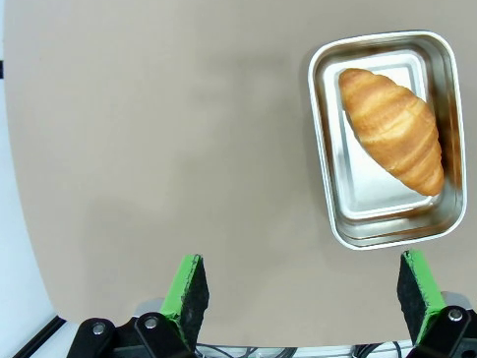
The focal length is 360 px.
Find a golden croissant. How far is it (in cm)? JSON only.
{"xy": [392, 123], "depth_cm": 29.2}
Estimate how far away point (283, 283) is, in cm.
38.7
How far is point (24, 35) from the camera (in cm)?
33.9
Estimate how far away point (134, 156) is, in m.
0.364
